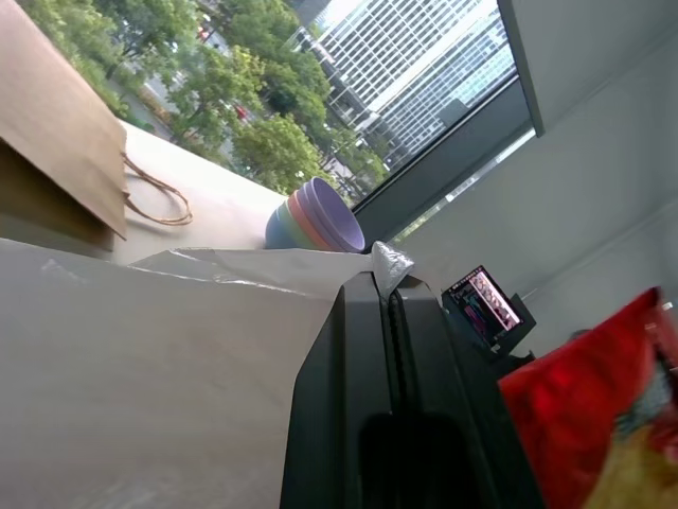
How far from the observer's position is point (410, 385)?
0.06m

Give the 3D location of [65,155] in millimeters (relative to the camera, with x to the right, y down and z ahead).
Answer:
(-191, -71, 288)

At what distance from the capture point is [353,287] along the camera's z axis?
86 millimetres

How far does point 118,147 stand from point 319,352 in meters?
0.39

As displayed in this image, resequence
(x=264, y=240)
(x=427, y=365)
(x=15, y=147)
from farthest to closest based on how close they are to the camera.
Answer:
(x=264, y=240)
(x=15, y=147)
(x=427, y=365)

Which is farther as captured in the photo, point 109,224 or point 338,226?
point 338,226

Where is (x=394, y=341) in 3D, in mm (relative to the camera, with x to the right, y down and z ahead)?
(9, 15, 73)

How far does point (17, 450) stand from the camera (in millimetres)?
163

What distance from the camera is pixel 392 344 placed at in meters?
0.07

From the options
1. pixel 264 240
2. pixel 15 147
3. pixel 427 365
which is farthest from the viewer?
pixel 264 240

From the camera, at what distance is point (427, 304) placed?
0.08 m

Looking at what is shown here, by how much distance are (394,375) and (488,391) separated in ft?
0.05

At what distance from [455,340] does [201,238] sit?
418 mm

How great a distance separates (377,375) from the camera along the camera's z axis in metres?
0.06

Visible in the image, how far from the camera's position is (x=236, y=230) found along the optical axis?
1.687 feet

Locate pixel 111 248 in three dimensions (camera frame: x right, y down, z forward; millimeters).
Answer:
(-172, -6, 314)

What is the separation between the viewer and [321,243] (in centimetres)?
50.4

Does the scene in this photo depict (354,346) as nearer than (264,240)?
Yes

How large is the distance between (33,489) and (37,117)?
23.5cm

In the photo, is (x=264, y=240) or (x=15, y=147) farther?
(x=264, y=240)

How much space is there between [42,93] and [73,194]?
0.09 metres

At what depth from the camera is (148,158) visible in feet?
1.58

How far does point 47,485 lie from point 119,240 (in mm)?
208
